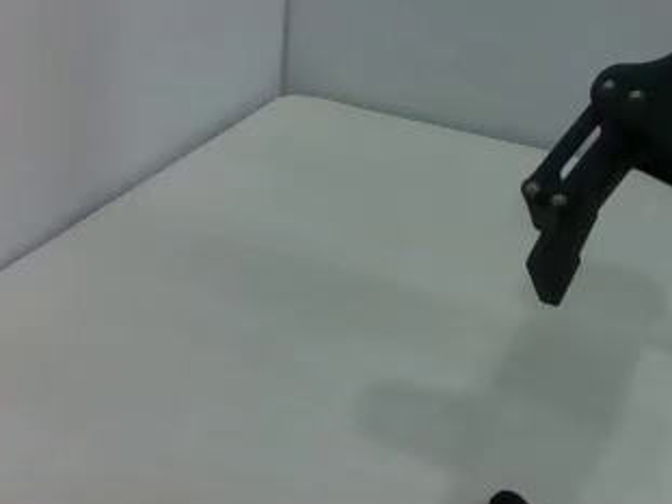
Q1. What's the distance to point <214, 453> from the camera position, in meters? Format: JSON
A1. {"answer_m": 0.577}

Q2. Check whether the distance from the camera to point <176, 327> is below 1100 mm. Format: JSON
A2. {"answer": true}

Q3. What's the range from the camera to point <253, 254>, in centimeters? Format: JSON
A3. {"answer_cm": 75.1}

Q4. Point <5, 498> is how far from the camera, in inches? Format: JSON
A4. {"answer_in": 21.1}

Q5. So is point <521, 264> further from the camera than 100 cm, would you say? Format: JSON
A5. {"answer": false}

